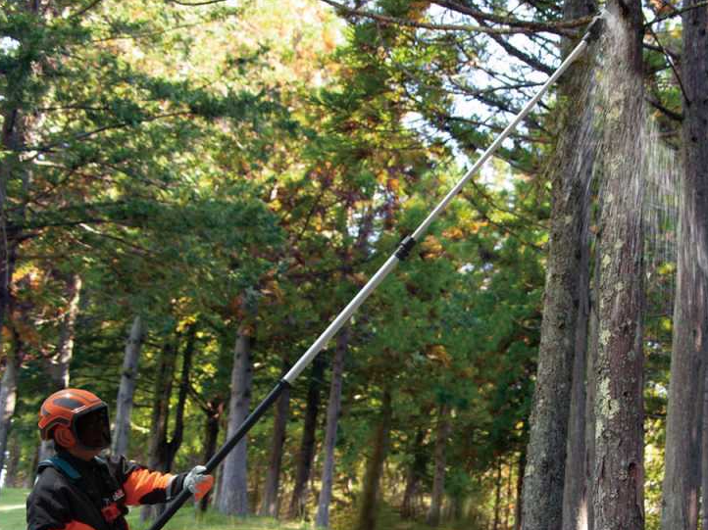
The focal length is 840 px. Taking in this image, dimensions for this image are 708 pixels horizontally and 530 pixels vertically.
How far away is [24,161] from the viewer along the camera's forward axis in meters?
12.0

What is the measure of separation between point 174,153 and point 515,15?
7.11 meters

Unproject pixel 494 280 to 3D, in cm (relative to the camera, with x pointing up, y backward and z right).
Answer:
(-39, -2072, 348)

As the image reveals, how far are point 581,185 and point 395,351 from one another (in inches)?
437

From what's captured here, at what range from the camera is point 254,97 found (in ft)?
43.6

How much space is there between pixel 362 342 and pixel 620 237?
14149 mm

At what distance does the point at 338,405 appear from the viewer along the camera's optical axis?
62.0 ft

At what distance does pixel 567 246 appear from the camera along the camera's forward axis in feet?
27.8

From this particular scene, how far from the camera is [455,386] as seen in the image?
2033 cm

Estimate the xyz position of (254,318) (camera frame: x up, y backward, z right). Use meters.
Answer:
(-1.15, -17.92, -2.13)

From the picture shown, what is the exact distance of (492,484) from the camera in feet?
106

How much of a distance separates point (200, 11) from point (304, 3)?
252 inches

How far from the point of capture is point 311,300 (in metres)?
18.3

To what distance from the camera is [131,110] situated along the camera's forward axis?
12275 mm

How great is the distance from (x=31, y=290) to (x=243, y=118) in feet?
21.2

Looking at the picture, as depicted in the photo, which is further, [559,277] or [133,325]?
[133,325]

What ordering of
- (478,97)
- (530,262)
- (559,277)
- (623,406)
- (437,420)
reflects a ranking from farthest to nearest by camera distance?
(437,420) > (530,262) > (478,97) > (559,277) > (623,406)

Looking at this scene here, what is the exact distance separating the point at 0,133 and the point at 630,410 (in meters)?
11.1

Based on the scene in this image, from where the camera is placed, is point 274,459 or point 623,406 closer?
point 623,406

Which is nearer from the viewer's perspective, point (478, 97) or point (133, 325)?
point (478, 97)

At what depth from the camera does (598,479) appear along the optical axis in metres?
5.98

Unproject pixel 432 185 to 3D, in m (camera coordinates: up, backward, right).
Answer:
(1.99, -21.01, 1.98)

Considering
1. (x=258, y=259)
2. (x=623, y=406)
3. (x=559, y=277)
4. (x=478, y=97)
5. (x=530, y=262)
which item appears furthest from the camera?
(x=530, y=262)
